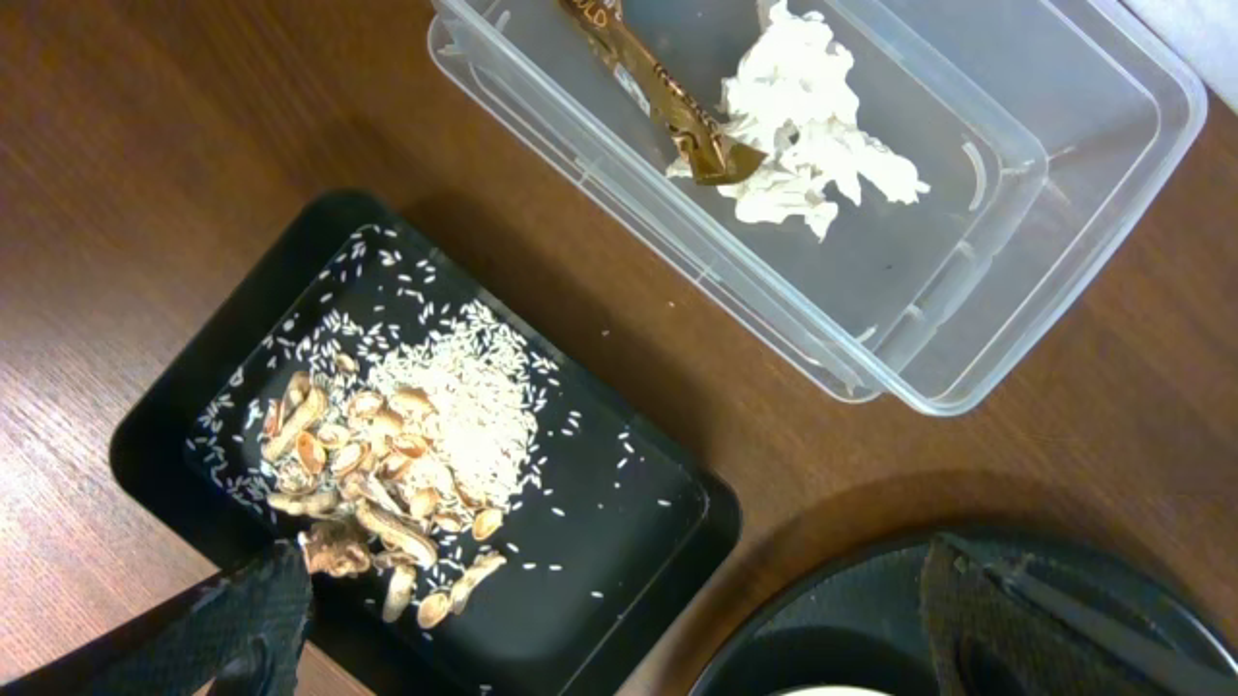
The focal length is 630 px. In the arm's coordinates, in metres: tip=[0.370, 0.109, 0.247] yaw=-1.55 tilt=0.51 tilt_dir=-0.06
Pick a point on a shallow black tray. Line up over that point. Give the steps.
Shallow black tray: pixel (544, 638)
Going straight down, the gripper lands at: (597, 437)
Offset right in the picture ≈ -0.027 m
Offset up in the picture ≈ -0.110 m
Picture right, in the arm's axes = (cos(yaw), sin(yaw)) = (cos(-1.55), sin(-1.55)) = (0.021, -1.000)
Picture up, in the arm's axes = (-sin(yaw), cos(yaw)) = (1.000, 0.021)
Move = offset right × picture right + offset up × picture up = -0.027 × (0.021, -1.000) + (-0.110) × (1.000, 0.021) = (-0.111, 0.025) m
Goal = tip + move = (0.370, 0.109) + (-0.111, 0.025) = (0.259, 0.134) m
Length of the move = √((-0.111)² + 0.025²) = 0.114 m
Already lined up (within 0.02 m)? 0.114 ≥ 0.02, so no
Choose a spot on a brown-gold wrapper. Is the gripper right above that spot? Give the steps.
Brown-gold wrapper: pixel (724, 161)
Going straight down, the gripper lands at: (597, 437)
Offset right in the picture ≈ 0.060 m
Offset up in the picture ≈ 0.141 m
Picture right, in the arm's axes = (cos(yaw), sin(yaw)) = (cos(-1.55), sin(-1.55)) = (0.021, -1.000)
Picture up, in the arm's axes = (-sin(yaw), cos(yaw)) = (1.000, 0.021)
Move = offset right × picture right + offset up × picture up = 0.060 × (0.021, -1.000) + 0.141 × (1.000, 0.021) = (0.142, -0.057) m
Goal = tip + move = (0.370, 0.109) + (0.142, -0.057) = (0.512, 0.052) m
Length of the move = √(0.142² + (-0.057)²) = 0.153 m
Lined up (within 0.02 m)? 0.153 ≥ 0.02, so no
